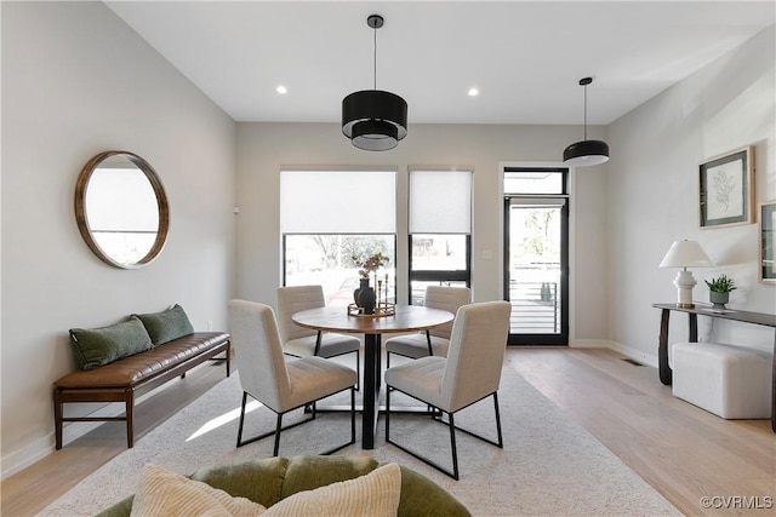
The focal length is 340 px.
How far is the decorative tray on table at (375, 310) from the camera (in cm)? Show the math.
Edges: (346, 309), (396, 309)
True size ≈ 37.3 cm
Size in the image = 396 - 346 = 50 px
Depth = focal length · true size / size in the image = 340 · 37.3 / 50 = 253.6 cm
